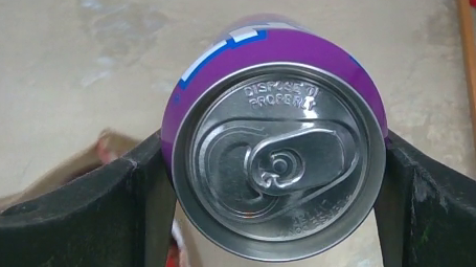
A gripper closing on the can seen at column 274, row 126 needs an opening of about 7 centimetres.
The depth of the can seen at column 274, row 126 is 11 centimetres.
